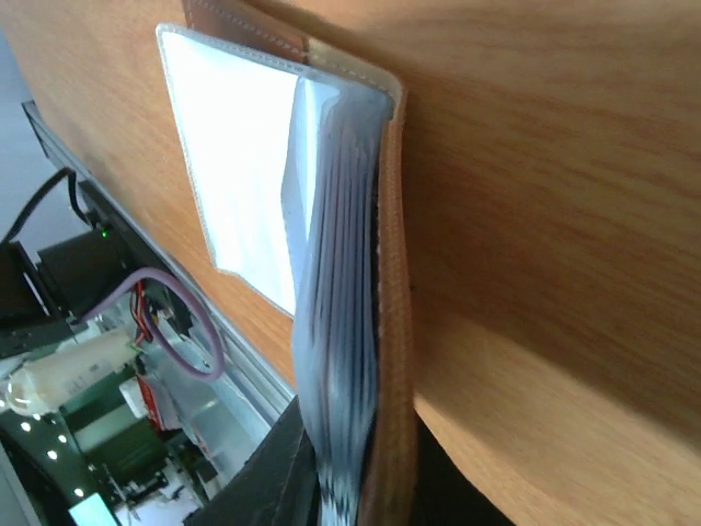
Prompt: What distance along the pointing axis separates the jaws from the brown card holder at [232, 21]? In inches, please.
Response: 2.6

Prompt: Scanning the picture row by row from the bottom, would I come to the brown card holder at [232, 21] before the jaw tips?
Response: no

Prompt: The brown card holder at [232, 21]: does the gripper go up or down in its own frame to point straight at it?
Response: up

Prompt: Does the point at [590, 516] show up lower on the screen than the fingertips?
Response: yes

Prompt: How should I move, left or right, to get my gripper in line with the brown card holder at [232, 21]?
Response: left

